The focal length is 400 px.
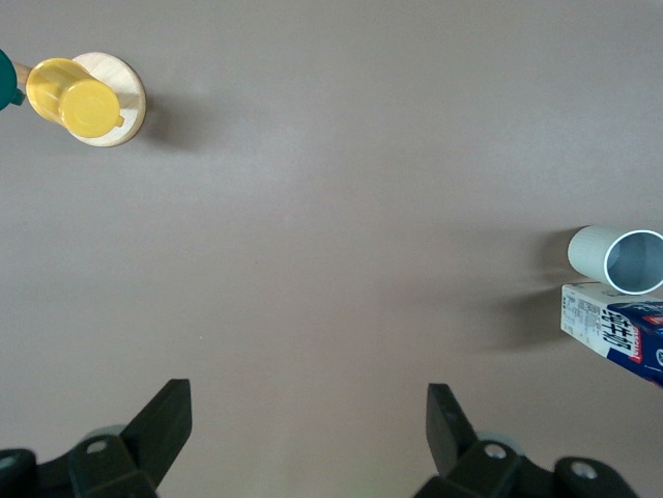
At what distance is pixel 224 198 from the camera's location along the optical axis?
608 millimetres

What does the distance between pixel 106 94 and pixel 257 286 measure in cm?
32.3

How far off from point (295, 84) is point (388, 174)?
0.186m

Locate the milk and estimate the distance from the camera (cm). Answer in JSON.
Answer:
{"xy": [618, 332], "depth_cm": 48.2}

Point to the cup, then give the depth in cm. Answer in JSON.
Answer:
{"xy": [618, 259], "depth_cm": 57.3}

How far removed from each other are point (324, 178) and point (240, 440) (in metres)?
0.457

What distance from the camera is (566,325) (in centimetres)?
59.8

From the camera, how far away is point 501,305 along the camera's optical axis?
0.614 metres

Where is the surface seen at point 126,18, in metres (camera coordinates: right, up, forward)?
(-0.298, 0.337, 0.571)

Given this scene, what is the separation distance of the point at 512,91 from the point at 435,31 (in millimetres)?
136

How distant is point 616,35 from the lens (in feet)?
1.779

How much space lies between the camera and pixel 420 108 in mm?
571

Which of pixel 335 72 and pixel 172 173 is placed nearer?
pixel 335 72

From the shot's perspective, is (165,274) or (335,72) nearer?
(335,72)

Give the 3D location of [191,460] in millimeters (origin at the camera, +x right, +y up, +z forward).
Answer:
(-248, -356, 688)

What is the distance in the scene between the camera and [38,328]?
66.0 cm

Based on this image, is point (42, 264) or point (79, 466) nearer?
point (79, 466)

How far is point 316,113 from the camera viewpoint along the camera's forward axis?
58.0 centimetres

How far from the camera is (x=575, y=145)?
0.569m
